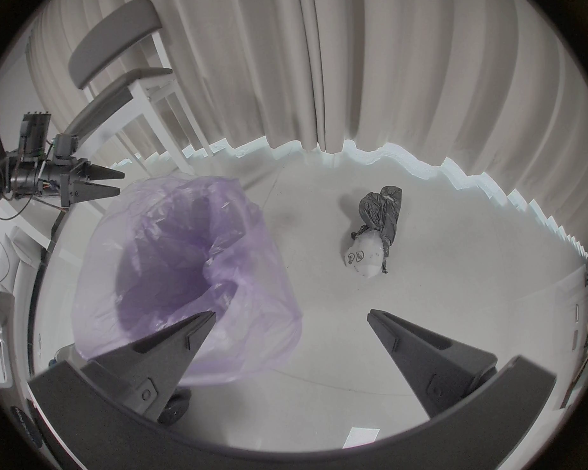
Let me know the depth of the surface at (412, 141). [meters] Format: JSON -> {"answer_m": 0.457}
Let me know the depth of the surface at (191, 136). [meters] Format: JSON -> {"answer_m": 0.639}
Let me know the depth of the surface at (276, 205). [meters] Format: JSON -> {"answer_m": 0.485}
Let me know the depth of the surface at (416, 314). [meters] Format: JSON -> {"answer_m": 0.287}
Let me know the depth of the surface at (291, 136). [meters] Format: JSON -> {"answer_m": 0.598}
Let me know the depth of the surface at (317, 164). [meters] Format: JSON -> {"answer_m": 0.562}
